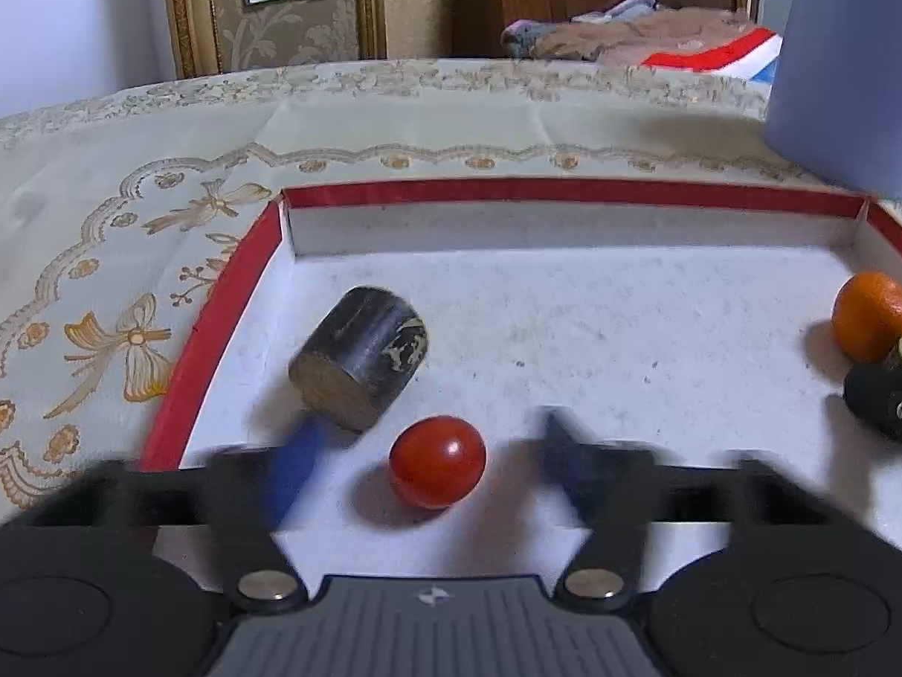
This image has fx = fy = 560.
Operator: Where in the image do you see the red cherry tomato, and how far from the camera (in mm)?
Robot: (438, 463), 137 mm
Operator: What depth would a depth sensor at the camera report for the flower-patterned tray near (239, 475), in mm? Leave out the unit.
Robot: not in the image
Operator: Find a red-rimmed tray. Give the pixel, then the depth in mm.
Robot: (572, 195), 246 mm
